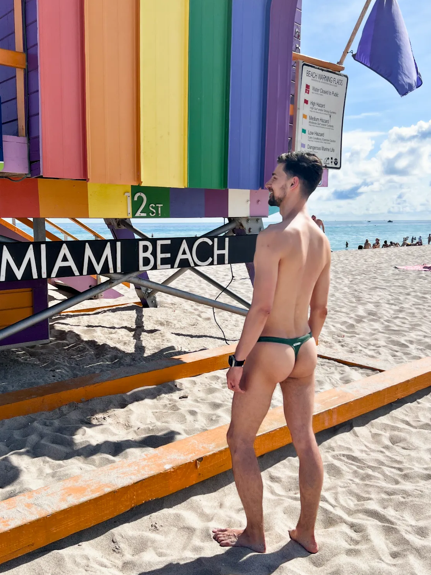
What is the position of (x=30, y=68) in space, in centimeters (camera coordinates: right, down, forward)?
(-150, -177, 386)

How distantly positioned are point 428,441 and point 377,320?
4512 millimetres

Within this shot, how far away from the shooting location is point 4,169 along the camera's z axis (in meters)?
3.72

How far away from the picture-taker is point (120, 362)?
5.72m

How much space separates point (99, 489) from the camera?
267cm

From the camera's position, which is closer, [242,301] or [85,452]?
[85,452]

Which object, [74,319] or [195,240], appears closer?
[195,240]

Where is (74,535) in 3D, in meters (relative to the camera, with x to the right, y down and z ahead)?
(-0.78, 1.37, 2.65)

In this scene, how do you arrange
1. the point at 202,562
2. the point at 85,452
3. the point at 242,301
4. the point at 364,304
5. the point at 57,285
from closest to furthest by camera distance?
the point at 202,562 → the point at 85,452 → the point at 242,301 → the point at 57,285 → the point at 364,304

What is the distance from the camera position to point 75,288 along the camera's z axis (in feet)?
24.4

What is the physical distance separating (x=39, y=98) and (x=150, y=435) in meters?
2.81

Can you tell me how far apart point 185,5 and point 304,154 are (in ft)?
9.95

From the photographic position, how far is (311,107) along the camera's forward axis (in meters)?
5.94

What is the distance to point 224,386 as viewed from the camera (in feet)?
16.1

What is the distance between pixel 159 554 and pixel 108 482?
48 centimetres

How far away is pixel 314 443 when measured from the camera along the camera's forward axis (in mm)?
2597

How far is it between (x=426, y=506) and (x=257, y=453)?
111cm

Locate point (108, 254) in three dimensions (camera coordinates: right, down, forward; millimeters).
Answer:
(-928, -285, 4133)

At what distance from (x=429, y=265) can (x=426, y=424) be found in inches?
546

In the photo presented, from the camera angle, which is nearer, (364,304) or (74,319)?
(74,319)

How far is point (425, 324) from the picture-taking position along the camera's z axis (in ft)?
25.4

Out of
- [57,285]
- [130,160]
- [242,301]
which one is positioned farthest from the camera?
[57,285]

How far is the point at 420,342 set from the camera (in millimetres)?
6652
